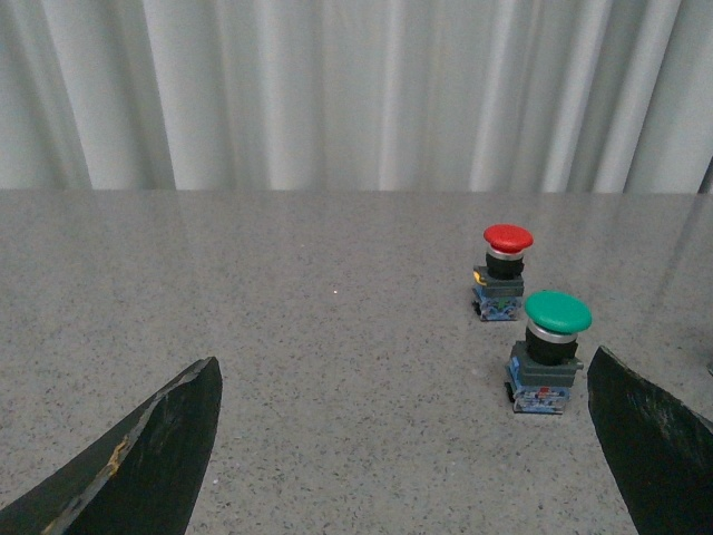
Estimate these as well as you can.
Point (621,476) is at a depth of 9 centimetres.
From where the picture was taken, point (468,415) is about 29 centimetres away.
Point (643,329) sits 37 centimetres from the camera.
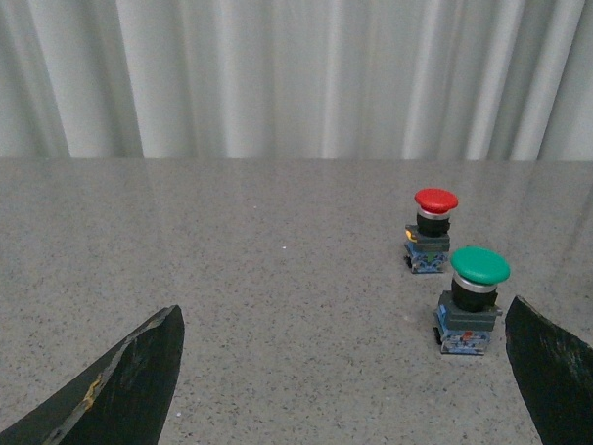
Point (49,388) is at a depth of 26 centimetres.
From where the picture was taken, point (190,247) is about 41 centimetres away.
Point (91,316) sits 32 centimetres from the camera.
